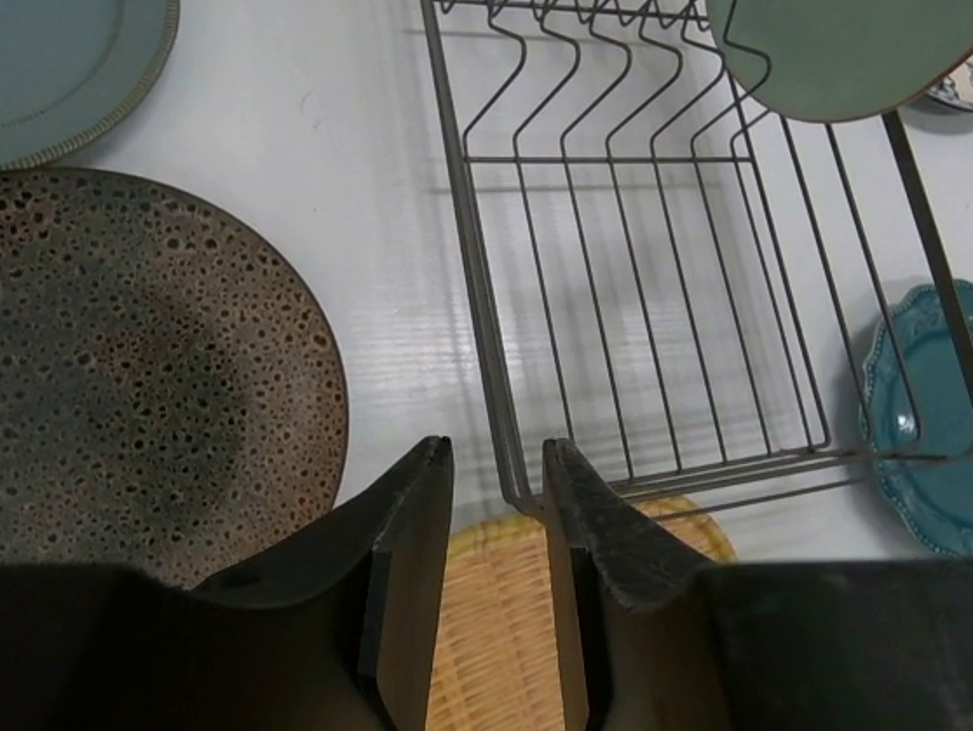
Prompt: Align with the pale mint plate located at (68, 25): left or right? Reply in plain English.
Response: Compared with the jaws, the pale mint plate located at (68, 25) is off to the left.

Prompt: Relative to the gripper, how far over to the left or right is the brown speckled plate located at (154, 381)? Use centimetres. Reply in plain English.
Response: The sideways correction needed to align the end effector with the brown speckled plate located at (154, 381) is 16.9 centimetres to the left.

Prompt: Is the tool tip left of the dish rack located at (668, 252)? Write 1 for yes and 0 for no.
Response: 1

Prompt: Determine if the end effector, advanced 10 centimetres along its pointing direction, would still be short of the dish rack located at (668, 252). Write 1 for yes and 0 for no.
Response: 1

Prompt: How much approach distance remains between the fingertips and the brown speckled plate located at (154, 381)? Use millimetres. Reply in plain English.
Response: Projected onto the approach axis, the distance from the fingertips to the brown speckled plate located at (154, 381) comes to 121 millimetres.

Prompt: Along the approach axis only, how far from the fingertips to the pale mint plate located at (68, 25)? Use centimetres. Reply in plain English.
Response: The gripper's remaining advance to be level with the pale mint plate located at (68, 25) is 28.4 centimetres.

